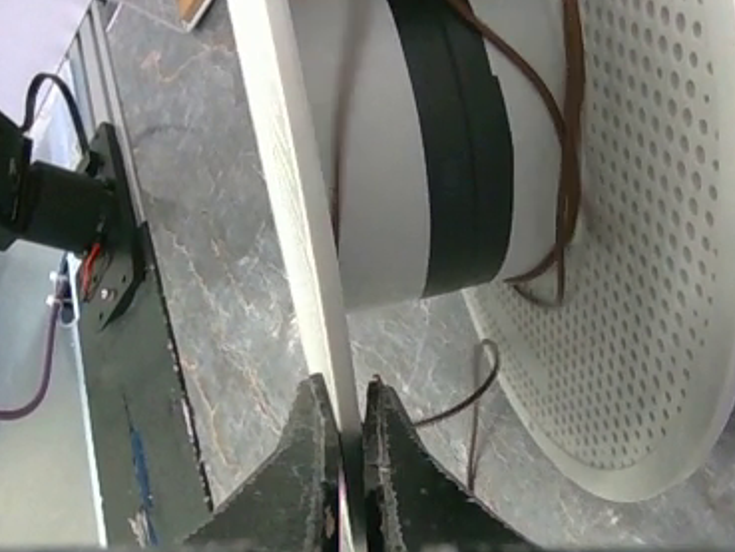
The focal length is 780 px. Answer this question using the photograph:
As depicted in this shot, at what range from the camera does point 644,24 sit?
133mm

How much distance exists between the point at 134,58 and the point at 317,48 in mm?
570

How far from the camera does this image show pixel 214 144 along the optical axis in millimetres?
524

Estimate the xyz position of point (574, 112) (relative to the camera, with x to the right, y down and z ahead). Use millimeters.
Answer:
(43, -34, 163)

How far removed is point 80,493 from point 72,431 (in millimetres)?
56

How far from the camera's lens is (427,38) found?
0.553 ft

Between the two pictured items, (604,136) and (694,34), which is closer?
(694,34)

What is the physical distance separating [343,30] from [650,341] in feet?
0.30

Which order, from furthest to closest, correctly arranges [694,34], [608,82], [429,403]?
[429,403], [608,82], [694,34]

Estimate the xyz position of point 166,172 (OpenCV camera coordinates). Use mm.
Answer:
(-147, -75, 572)

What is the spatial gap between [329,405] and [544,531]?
164mm

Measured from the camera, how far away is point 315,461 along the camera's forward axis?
0.10m

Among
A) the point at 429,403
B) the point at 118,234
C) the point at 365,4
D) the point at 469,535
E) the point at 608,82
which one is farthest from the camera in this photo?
the point at 118,234

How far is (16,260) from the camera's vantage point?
81.7cm

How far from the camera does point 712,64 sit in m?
0.12

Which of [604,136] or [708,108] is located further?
[604,136]

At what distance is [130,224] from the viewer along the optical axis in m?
0.58

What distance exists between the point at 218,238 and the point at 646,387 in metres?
0.36

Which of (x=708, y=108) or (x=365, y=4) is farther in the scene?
(x=365, y=4)

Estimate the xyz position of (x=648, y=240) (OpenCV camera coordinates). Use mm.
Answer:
(53, -7, 147)

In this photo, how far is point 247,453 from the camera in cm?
40.9

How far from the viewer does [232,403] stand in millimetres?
432
